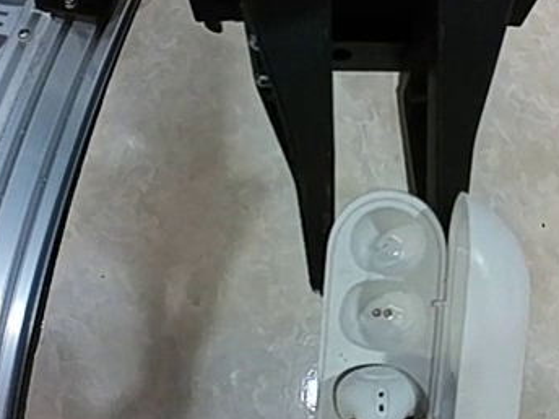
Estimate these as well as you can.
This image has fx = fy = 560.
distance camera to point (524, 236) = 41.0 cm
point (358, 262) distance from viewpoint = 10.9 cm
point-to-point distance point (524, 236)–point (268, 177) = 20.6 cm
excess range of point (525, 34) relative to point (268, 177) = 8.0 cm
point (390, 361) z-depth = 10.4 cm
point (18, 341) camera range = 34.1 cm
